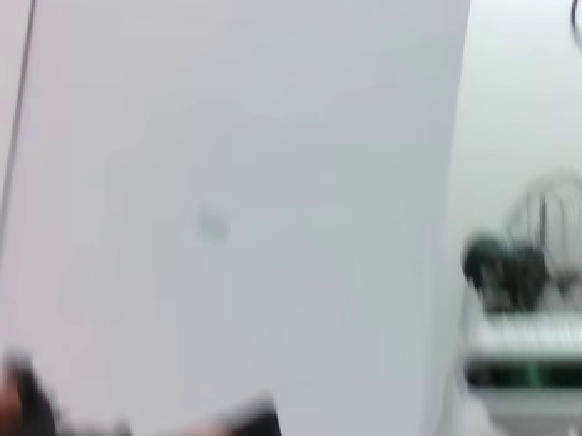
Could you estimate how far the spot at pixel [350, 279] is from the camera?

899 mm

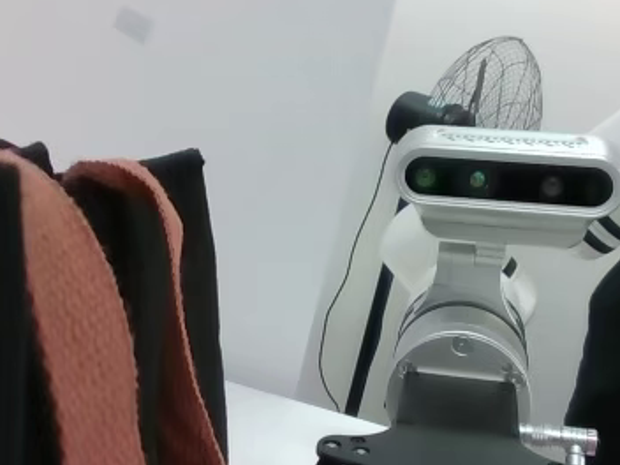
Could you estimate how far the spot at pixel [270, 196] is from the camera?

893 mm

